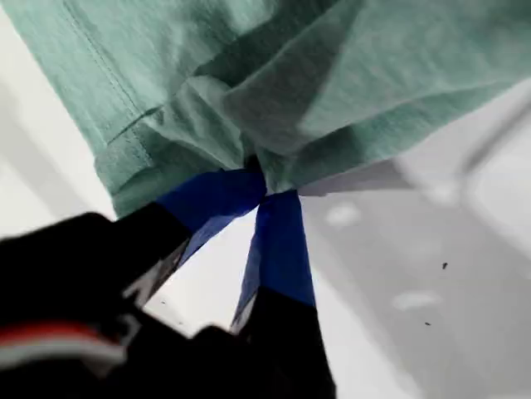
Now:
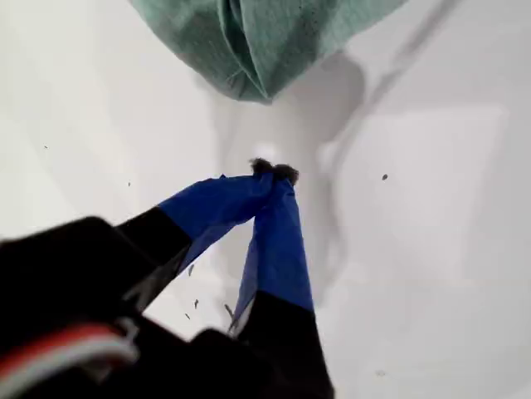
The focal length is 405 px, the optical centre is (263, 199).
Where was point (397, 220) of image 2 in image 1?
out of view
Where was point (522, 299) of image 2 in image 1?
out of view
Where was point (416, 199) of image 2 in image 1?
out of view
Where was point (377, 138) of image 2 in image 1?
out of view
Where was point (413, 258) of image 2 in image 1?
out of view
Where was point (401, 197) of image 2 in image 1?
out of view
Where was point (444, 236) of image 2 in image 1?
out of view
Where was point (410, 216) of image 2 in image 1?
out of view
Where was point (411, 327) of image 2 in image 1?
out of view
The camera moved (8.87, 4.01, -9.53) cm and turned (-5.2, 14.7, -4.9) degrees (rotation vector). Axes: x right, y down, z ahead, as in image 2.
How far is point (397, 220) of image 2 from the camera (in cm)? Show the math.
In image 1: out of view, so can't triangulate
Depth by eye ≈ 20.2 cm
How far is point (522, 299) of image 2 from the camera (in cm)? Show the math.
In image 1: out of view, so can't triangulate
Depth by eye ≈ 20.0 cm
